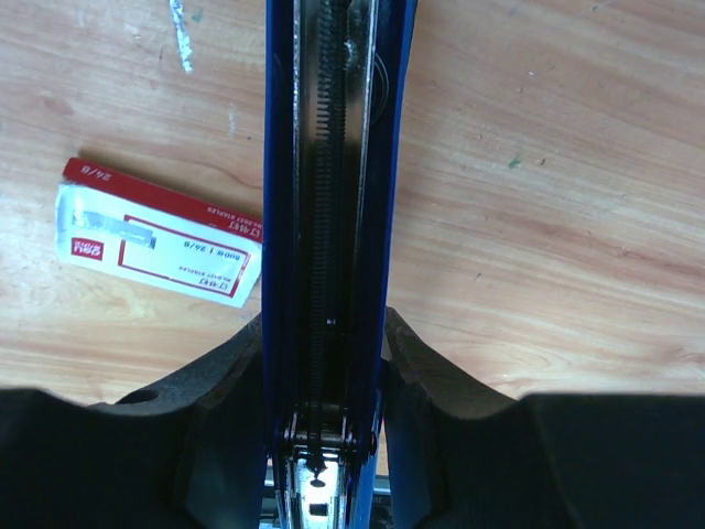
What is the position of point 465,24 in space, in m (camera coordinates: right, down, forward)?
(0.031, -0.062, 0.112)

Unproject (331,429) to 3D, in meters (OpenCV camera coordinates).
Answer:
(-0.005, 0.042, 0.108)

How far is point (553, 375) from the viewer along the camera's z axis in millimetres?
239

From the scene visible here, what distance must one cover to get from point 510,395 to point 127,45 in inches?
9.84

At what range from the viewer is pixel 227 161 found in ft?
0.456

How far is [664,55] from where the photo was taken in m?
0.118

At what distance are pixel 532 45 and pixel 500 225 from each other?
0.210 feet

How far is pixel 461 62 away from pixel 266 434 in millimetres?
113

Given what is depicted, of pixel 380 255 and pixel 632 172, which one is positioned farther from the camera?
pixel 632 172

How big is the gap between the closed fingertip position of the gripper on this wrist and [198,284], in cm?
5.3

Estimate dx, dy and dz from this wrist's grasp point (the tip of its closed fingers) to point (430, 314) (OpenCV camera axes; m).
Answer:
(0.044, 0.005, 0.049)

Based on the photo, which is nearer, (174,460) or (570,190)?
(174,460)

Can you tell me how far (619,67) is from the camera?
0.121 metres

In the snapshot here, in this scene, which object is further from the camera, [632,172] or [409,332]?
[632,172]

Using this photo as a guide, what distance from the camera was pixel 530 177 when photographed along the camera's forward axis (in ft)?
0.479

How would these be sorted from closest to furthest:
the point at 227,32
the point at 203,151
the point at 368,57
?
the point at 368,57
the point at 227,32
the point at 203,151

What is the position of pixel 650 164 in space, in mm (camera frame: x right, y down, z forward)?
(102, -33, 143)

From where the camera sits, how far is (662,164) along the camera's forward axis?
0.470ft

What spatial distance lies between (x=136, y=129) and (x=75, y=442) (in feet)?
0.377

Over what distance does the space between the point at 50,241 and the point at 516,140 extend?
0.172 m

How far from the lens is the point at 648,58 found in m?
0.119

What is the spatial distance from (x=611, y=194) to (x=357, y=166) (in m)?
0.113

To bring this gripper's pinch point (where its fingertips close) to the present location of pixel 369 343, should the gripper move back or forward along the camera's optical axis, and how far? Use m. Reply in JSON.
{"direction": "back", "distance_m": 0.049}

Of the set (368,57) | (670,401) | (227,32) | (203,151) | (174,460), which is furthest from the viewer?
(203,151)

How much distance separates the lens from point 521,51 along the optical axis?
0.117 meters

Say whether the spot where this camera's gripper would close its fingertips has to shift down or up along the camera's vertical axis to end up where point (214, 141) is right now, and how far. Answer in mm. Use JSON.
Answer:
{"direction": "up", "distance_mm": 57}

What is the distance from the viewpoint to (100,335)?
0.204 meters
